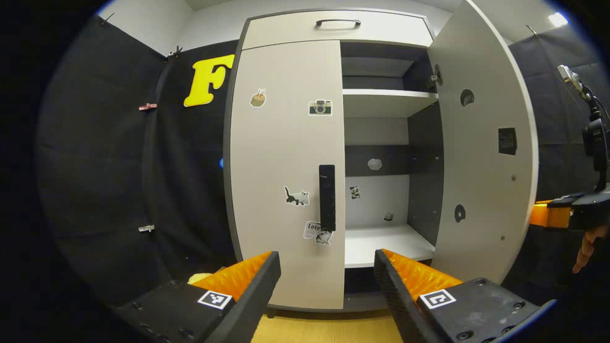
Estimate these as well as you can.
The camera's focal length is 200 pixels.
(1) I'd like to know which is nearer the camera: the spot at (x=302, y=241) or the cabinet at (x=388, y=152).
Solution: the spot at (x=302, y=241)
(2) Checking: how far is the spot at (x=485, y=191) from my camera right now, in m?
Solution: about 0.214 m
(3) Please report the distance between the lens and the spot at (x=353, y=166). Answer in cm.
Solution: about 68.8 cm
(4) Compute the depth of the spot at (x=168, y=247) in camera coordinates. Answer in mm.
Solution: about 854 mm
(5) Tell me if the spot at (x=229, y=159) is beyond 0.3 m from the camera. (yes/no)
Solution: yes
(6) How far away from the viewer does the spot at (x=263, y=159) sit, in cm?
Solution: about 41.3 cm
